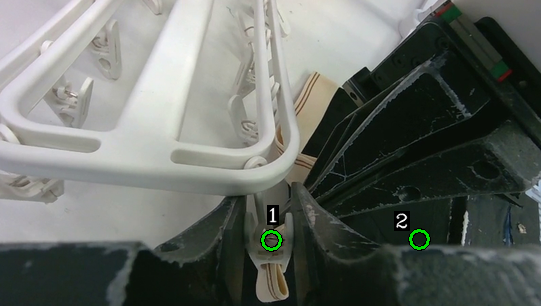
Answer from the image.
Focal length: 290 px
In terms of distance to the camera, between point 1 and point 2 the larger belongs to point 2.
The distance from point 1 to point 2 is 220 mm.
